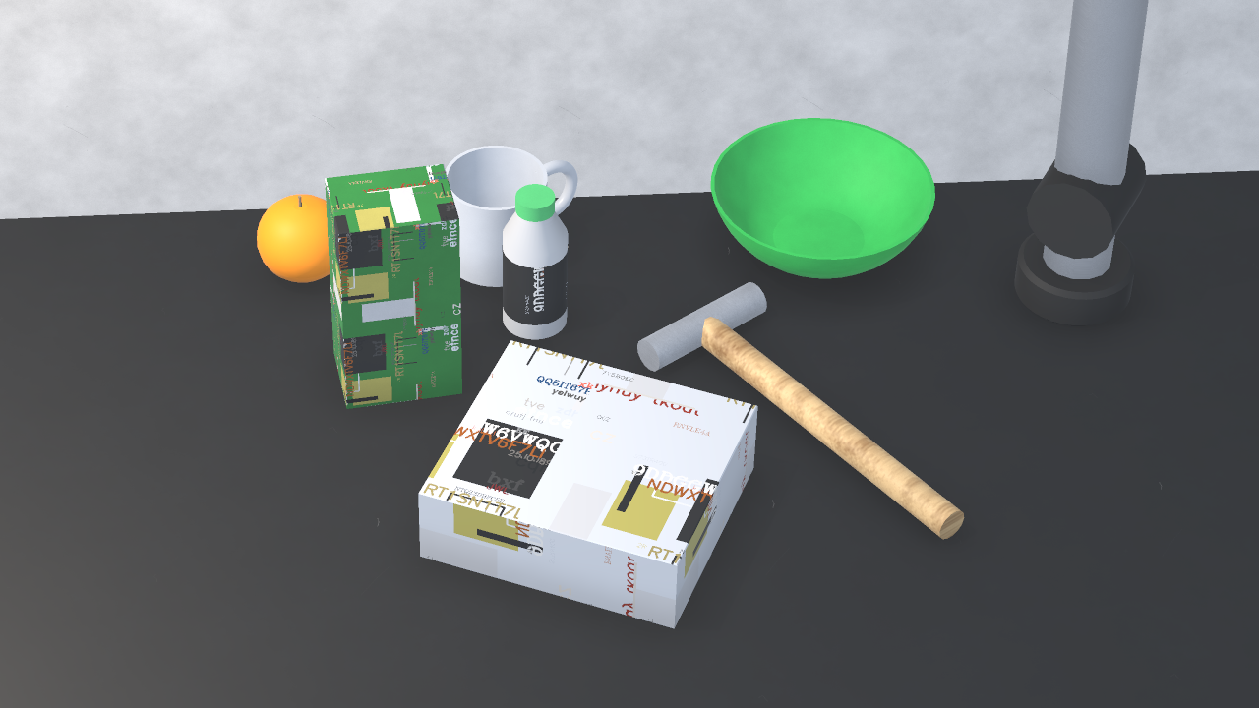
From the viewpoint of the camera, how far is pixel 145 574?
227.4cm

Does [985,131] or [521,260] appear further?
[985,131]

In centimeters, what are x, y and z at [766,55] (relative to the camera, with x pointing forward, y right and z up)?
(295.2, 12.8, 27.8)

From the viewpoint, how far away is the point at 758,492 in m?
2.352

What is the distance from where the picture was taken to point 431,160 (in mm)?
2999

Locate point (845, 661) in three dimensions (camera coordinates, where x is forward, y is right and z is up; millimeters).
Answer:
(2227, 151, -216)

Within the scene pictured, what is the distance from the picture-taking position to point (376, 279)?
91.66 inches

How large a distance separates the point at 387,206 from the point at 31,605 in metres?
0.383

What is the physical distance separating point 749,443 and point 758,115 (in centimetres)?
72.9

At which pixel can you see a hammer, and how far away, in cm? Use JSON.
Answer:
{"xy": [795, 400], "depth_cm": 239.3}

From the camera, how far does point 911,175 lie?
2.566 metres

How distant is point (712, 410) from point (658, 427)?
44 millimetres

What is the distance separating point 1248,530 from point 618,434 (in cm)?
47.0

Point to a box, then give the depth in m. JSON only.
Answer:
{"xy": [394, 285], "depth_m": 2.336}

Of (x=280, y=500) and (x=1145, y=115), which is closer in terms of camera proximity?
(x=280, y=500)

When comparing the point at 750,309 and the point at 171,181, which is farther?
the point at 171,181

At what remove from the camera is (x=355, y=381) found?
239.0cm

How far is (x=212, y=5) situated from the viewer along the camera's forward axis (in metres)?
2.858

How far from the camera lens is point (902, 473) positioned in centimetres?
233.3
